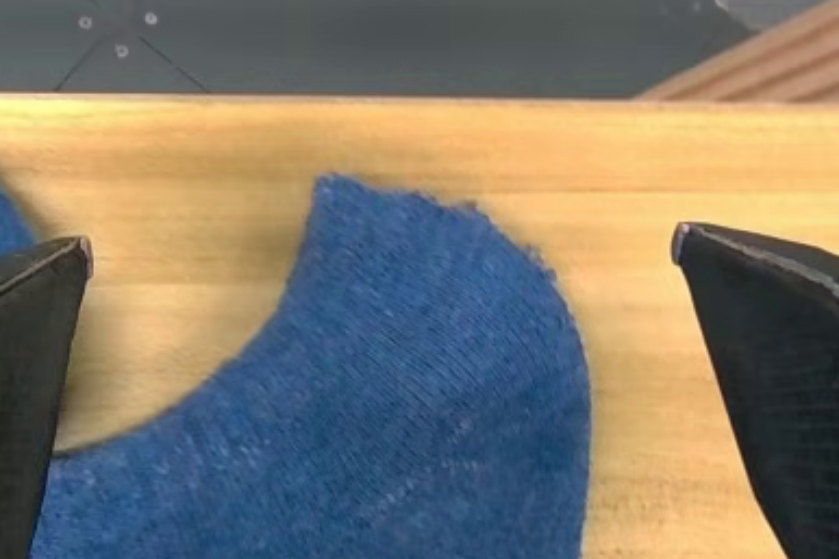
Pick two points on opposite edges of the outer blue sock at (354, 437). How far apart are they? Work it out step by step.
Physical size ≈ 8.1 cm
Edge pixels: (122, 437), (587, 437)
Apparent size = 587 - 122 = 465 px
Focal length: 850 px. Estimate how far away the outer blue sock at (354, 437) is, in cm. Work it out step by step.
Depth = focal length × physical size / apparent size = 850 × 8.1 / 465 = 14.8 cm
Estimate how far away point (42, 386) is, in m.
0.086
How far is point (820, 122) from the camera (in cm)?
18.2
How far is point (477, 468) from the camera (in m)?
0.146
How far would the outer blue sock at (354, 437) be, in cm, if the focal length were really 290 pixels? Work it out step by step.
Depth = focal length × physical size / apparent size = 290 × 8.1 / 465 = 5.1 cm
